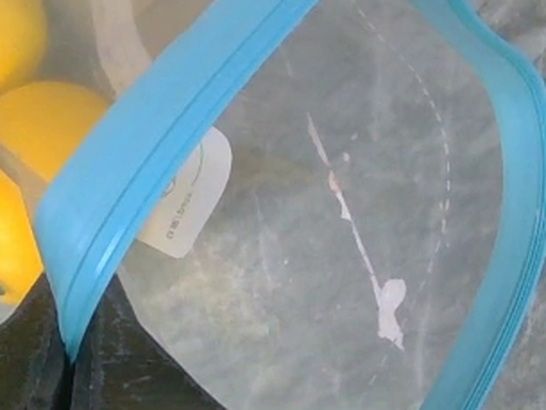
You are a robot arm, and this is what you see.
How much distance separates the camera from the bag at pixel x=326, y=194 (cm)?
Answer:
33.9 cm
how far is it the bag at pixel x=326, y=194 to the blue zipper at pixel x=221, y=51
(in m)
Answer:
0.242 m
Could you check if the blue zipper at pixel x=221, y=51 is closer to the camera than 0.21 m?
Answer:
yes
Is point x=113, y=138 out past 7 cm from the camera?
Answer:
yes
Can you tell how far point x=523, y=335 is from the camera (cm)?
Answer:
36.6 cm
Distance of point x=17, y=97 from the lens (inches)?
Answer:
10.2 in
